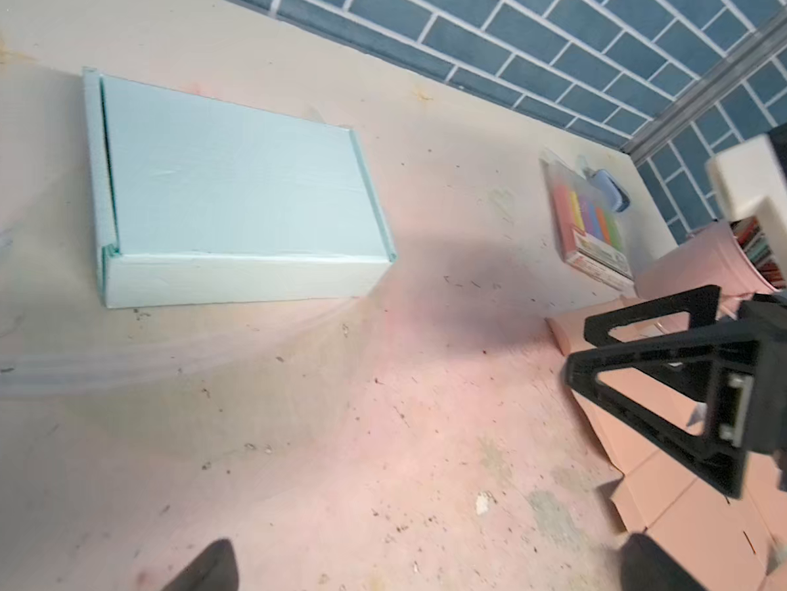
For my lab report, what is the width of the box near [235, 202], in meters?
0.152

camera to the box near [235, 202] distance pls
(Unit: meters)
0.236

